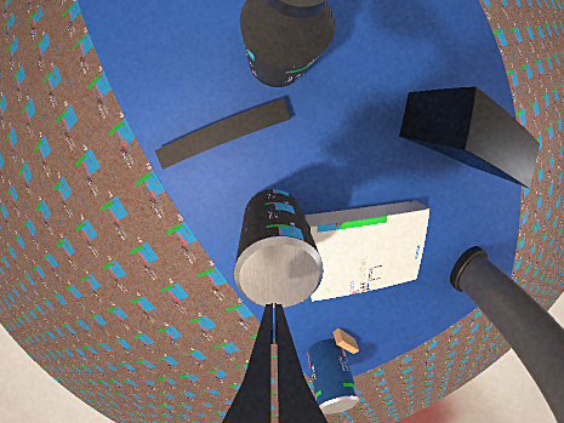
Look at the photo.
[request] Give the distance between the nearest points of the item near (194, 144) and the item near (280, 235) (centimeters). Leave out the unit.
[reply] 6.4
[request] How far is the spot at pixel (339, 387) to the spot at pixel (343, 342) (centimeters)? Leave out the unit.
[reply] 7.7
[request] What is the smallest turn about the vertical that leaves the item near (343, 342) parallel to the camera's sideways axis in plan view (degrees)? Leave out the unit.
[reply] 46
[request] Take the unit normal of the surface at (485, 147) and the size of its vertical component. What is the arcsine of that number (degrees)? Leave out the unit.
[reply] 90
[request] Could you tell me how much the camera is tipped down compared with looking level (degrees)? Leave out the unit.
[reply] 68
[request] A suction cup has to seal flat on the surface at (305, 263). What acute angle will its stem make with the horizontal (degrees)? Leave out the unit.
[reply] 90
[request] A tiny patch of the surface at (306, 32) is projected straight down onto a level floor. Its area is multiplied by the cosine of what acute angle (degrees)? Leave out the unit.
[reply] 61
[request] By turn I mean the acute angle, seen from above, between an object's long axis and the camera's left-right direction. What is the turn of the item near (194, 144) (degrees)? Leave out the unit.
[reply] 18
